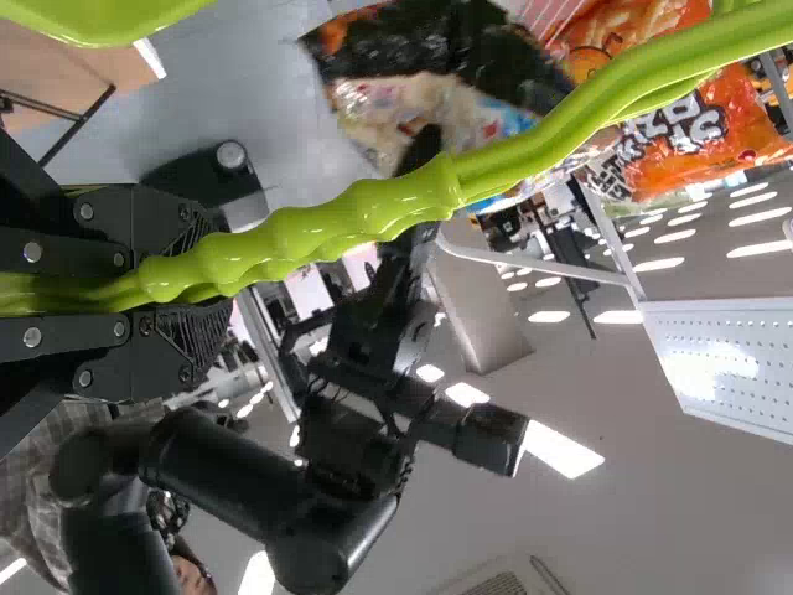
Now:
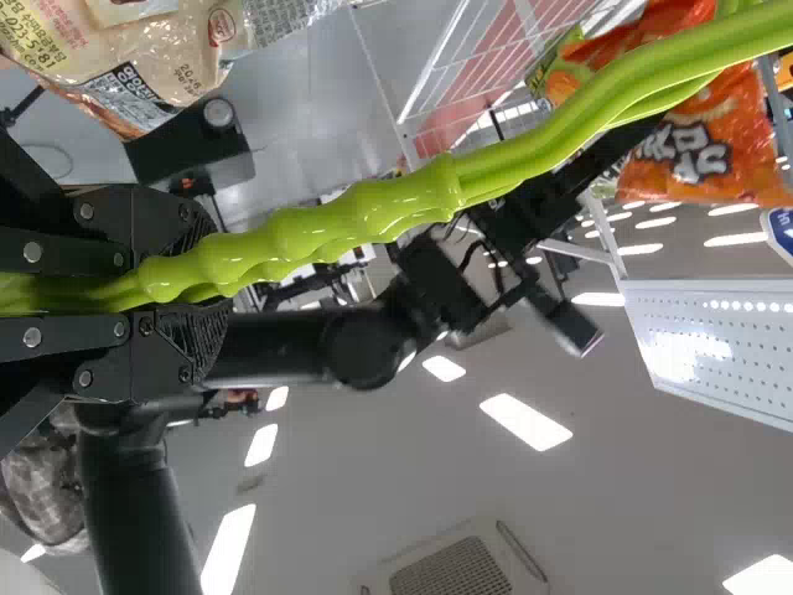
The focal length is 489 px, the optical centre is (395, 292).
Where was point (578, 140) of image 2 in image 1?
moved
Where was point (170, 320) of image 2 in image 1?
on the gripper
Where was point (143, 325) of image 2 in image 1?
on the gripper
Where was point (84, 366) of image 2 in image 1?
on the gripper
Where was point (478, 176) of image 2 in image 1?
moved
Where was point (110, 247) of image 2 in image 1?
on the gripper
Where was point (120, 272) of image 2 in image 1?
on the gripper
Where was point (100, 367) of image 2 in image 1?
on the gripper
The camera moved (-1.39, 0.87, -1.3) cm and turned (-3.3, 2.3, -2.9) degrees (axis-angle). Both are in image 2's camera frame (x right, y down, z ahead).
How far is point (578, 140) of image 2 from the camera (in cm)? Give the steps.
In image 1: it moved, so can't triangulate
Depth by eye ~ 12.1 cm
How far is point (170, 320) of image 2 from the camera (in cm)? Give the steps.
In image 1: it moves with the camera, so can't triangulate
Depth by eye ~ 15.5 cm
